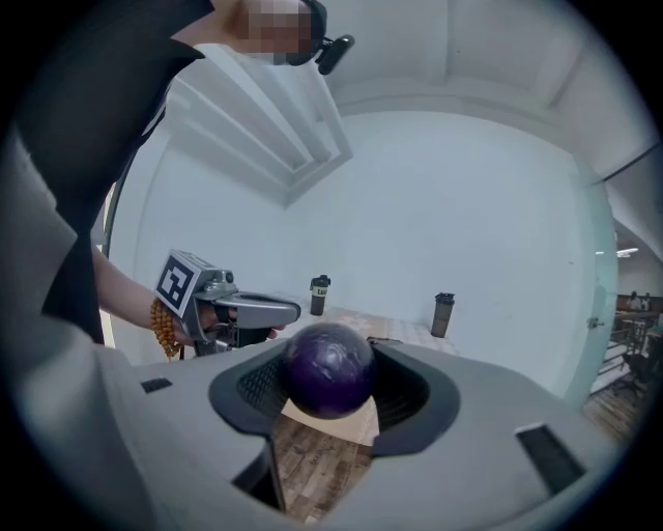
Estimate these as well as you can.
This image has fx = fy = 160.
depth reading for the spot at pixel [410, 173]	90.0 cm.
closest between the spot at pixel [424, 343] and the spot at pixel [269, 286]	The spot at pixel [424, 343].
the spot at pixel [422, 356]-to-spot at pixel [254, 241] depth gap	97.3 cm.
the spot at pixel [395, 201] depth (from camera)	93.2 cm.
